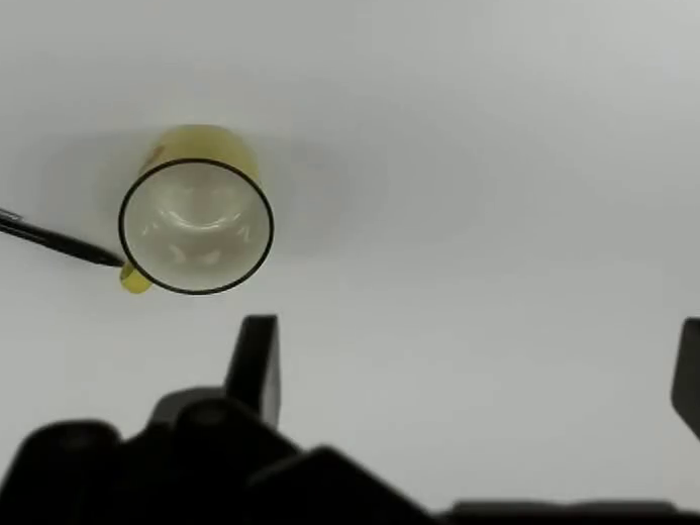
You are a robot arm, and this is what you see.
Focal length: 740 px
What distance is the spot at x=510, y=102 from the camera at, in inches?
Approximately 21.8 in
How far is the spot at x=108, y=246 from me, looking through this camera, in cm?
Approximately 56.3 cm
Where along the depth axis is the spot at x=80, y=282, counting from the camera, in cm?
Approximately 57.3 cm
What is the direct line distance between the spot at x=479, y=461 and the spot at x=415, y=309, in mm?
Approximately 196 mm
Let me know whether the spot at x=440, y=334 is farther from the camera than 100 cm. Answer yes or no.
No
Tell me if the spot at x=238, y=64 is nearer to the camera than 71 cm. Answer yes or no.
Yes
